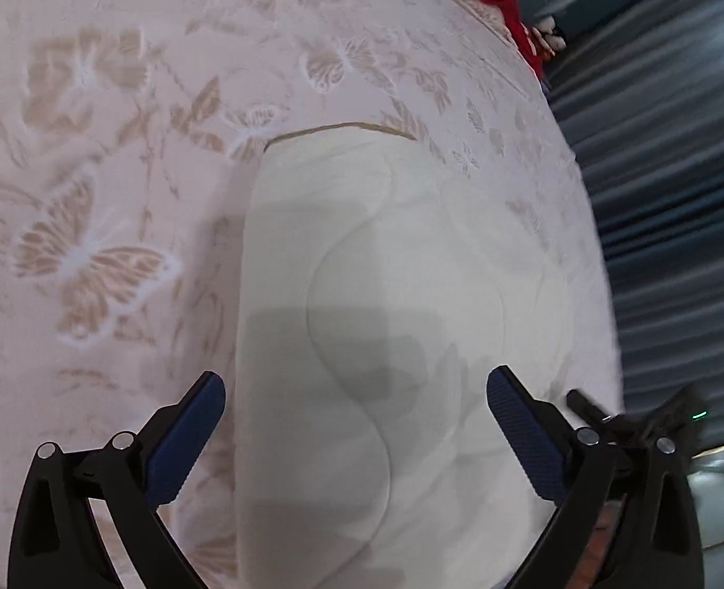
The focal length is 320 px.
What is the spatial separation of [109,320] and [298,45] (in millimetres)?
318

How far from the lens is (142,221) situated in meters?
0.159

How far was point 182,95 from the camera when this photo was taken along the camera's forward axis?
0.609 feet

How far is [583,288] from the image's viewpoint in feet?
2.012

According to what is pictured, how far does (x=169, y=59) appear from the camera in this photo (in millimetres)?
180

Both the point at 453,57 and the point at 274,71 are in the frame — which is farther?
the point at 453,57

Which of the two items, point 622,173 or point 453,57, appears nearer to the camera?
point 453,57

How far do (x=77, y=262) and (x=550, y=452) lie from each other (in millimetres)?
227

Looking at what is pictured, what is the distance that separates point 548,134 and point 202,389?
1112mm

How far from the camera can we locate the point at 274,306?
0.505ft

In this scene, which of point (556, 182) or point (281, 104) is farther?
point (556, 182)

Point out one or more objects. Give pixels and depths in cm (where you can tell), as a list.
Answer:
- butterfly bedspread (92, 198): 14.0 cm
- cream jacket (396, 345)

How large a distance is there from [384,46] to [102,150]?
394mm

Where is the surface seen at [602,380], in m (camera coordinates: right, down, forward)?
(0.588, 0.219, 0.610)

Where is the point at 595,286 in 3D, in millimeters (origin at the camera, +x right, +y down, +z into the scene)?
(631, -11, 704)

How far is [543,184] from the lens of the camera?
0.601 metres

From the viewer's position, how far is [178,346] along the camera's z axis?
0.160 m

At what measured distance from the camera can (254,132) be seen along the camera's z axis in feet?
0.715
